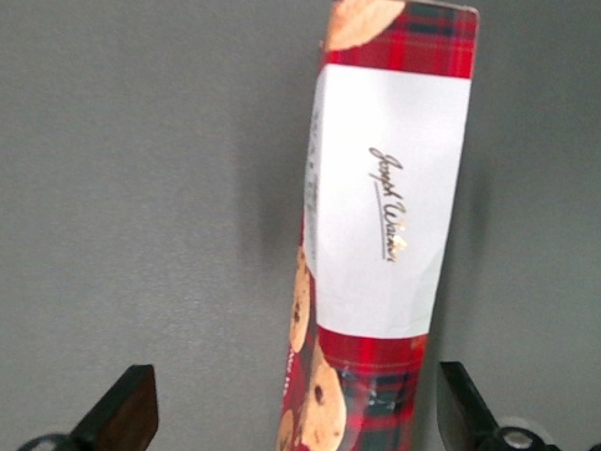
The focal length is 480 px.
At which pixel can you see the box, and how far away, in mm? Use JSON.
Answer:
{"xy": [388, 204], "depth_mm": 136}

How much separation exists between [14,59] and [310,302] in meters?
0.175

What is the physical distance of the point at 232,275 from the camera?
0.234 m

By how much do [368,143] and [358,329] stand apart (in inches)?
2.17

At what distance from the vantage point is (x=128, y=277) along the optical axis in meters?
0.236

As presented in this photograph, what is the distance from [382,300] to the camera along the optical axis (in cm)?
14.2

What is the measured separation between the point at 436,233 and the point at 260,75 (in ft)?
0.388

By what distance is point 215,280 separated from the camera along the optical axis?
0.234m

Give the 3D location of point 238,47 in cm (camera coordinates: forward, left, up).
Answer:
(21.3, 2.7, 7.9)

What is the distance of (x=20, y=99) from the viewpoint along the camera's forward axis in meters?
0.222

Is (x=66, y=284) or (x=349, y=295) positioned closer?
(x=349, y=295)

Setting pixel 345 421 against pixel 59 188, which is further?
pixel 59 188

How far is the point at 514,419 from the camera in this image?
0.238m

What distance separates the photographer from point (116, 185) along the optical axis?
0.227 m

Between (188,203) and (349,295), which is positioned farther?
(188,203)

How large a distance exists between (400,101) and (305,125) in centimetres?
9.2

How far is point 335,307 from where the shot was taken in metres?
0.145

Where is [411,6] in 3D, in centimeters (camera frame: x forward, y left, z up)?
(12.3, -2.9, 5.7)
